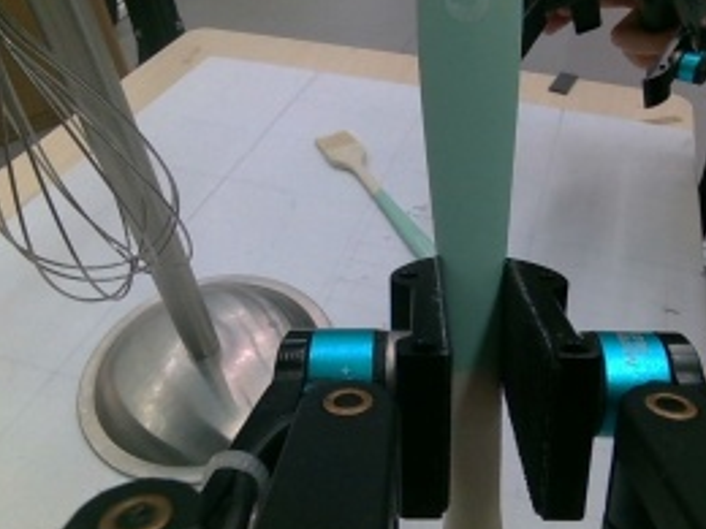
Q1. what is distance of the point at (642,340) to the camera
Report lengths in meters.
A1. 0.072 meters

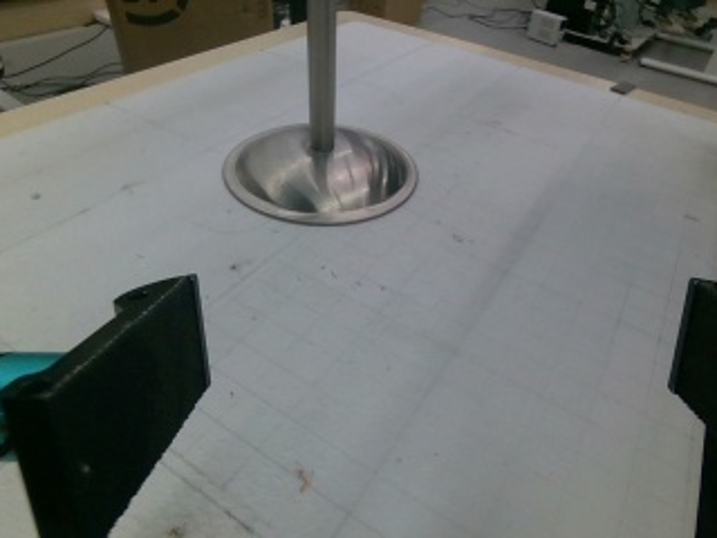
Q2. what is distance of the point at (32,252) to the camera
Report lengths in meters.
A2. 0.295 meters

